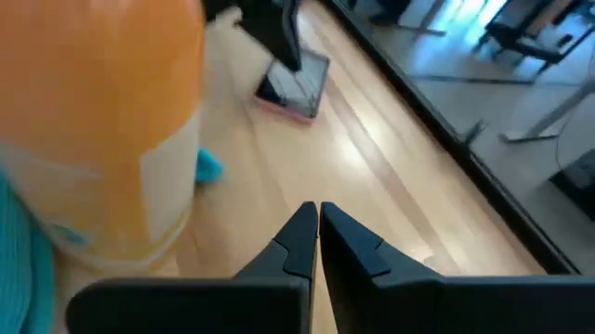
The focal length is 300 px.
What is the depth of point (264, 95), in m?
0.34
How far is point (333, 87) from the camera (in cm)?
41.1
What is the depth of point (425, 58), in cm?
280.4
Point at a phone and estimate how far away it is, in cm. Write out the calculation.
Pixel: (290, 89)
Edge pixels: (267, 71), (322, 92)
Apparent span = √((322 - 267)² + (92 - 71)²) = 59 px
Real span ≈ 7.4 cm
Distance = focal length × real span / apparent span = 300 × 7.4 / 59 = 37.6 cm
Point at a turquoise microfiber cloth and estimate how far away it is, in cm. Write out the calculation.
Pixel: (209, 167)
Edge pixels: (209, 152), (209, 182)
Apparent span = 182 - 152 = 30 px
Real span ≈ 2.4 cm
Distance = focal length × real span / apparent span = 300 × 2.4 / 30 = 24.0 cm
